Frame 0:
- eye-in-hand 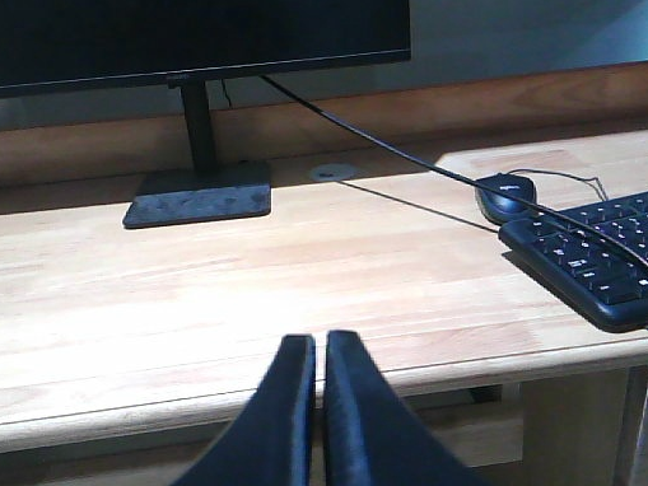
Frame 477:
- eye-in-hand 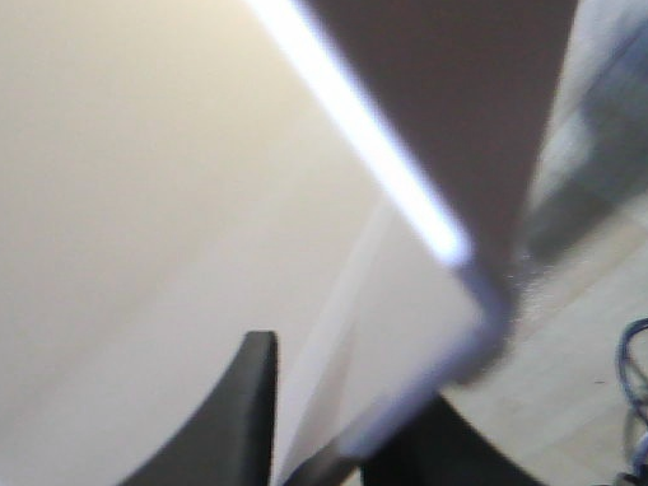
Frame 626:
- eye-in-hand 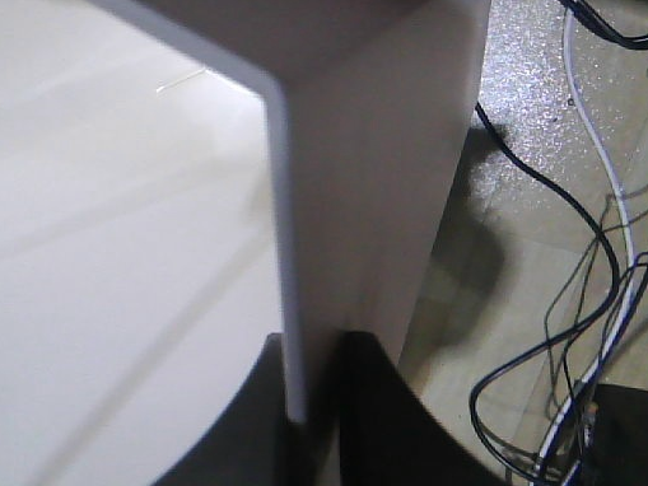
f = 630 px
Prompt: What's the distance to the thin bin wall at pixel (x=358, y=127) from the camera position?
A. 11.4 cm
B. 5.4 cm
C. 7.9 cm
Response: A

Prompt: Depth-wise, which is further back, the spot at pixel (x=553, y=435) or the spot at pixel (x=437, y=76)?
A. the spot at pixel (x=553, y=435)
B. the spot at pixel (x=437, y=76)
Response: A

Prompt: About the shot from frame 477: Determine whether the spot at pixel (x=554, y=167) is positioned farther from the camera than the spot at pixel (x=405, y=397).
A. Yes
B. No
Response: A

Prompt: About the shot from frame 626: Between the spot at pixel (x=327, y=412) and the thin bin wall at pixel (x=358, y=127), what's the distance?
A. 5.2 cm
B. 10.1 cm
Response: A

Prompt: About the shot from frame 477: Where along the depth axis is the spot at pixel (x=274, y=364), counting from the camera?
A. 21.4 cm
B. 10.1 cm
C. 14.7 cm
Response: B

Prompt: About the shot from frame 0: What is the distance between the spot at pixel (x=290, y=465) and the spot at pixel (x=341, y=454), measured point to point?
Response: 1.5 cm.

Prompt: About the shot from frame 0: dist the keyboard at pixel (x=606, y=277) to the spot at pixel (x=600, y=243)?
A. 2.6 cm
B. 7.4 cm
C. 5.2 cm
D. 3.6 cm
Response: C

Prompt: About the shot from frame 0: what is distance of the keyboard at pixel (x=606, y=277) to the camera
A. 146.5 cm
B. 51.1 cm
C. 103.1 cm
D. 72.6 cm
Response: B

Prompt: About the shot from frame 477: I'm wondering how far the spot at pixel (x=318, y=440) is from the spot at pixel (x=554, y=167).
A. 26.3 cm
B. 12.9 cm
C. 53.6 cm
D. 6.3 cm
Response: C

